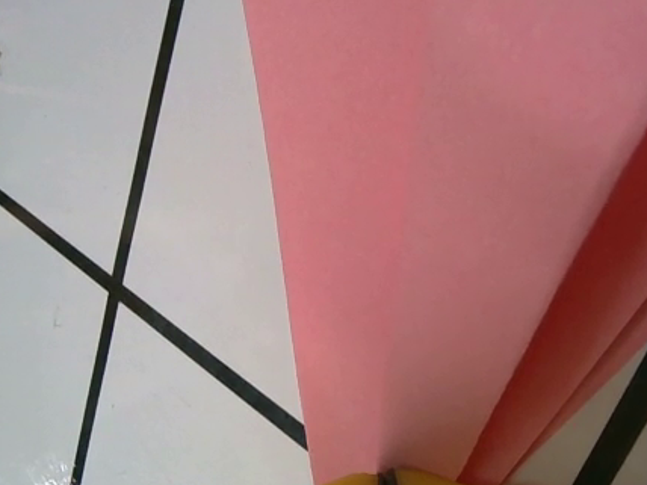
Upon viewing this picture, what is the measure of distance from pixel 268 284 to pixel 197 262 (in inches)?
0.73

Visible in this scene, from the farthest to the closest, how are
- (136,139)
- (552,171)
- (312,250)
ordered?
1. (136,139)
2. (312,250)
3. (552,171)

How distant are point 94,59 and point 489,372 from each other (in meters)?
0.105

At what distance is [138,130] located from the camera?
12.5 centimetres

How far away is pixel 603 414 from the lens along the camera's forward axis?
0.072 meters

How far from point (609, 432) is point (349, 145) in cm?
5.4

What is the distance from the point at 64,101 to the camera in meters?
0.140

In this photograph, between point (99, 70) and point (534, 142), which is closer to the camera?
point (534, 142)

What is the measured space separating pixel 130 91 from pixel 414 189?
70mm

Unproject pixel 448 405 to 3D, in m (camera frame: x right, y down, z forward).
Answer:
(0.018, 0.023, 0.083)

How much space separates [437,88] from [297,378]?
0.175 feet

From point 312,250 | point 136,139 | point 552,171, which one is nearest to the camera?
point 552,171

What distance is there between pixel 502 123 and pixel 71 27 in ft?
0.339

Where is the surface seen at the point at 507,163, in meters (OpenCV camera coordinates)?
(0.023, -0.010, 0.075)

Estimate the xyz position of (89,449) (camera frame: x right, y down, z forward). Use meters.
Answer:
(-0.055, 0.049, 0.144)

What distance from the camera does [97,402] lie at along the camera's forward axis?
0.141m

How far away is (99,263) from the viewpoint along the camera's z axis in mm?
137

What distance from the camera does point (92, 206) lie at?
0.448ft

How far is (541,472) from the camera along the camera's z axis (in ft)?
0.252

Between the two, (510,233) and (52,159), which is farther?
(52,159)

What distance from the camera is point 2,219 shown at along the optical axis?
16.1 centimetres

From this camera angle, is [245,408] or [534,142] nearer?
[534,142]

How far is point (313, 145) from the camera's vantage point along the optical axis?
96 millimetres
